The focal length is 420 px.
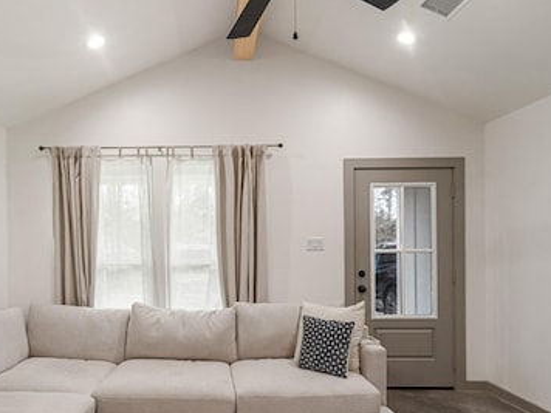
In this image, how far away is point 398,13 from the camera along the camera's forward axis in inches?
129

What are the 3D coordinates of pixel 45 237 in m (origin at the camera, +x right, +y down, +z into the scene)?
(-2.19, 0.29, 3.62)

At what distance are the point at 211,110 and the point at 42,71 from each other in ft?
4.85

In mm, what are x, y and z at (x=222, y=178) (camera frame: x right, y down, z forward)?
(-516, -240, 3817)

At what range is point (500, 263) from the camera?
4.07m

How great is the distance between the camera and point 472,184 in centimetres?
427

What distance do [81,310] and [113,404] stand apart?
1063mm

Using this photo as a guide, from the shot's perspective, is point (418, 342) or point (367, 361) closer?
point (367, 361)

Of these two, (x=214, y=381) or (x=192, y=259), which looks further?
(x=192, y=259)

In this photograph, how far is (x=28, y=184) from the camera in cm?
364

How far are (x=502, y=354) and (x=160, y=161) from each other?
11.5 ft

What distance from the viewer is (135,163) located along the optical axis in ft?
12.4

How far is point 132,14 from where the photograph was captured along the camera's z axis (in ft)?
10.1

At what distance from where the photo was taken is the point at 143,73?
3935mm

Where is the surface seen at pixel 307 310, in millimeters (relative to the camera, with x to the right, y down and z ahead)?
(225, 829, 3308)

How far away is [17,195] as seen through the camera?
3.60m

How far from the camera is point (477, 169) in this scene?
429cm

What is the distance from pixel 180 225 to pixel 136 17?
1.71 metres

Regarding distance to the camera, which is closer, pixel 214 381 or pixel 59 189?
pixel 214 381

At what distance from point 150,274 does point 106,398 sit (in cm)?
138

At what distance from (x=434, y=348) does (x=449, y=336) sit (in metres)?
0.18
